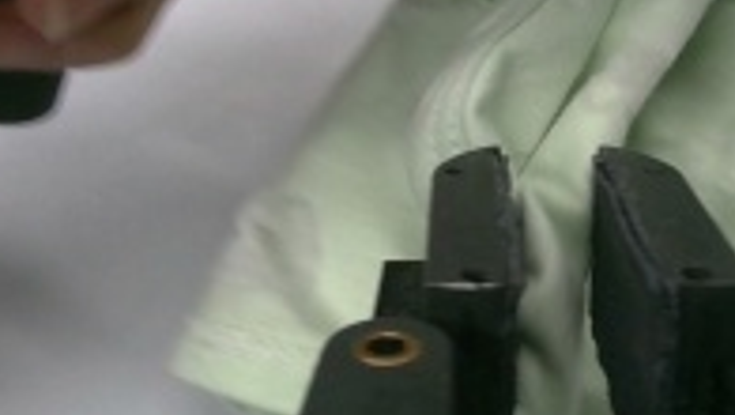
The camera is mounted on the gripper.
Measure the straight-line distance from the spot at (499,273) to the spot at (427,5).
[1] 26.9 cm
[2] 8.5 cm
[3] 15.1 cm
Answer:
[2] 8.5 cm
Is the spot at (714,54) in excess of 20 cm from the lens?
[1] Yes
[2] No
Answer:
[2] No
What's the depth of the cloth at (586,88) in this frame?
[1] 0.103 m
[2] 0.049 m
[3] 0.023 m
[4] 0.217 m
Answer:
[1] 0.103 m
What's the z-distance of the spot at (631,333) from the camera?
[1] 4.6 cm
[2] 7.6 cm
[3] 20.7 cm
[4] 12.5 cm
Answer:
[2] 7.6 cm
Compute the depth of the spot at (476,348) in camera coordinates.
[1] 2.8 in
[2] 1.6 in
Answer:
[1] 2.8 in
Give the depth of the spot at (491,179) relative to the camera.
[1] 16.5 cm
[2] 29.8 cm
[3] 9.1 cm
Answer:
[3] 9.1 cm
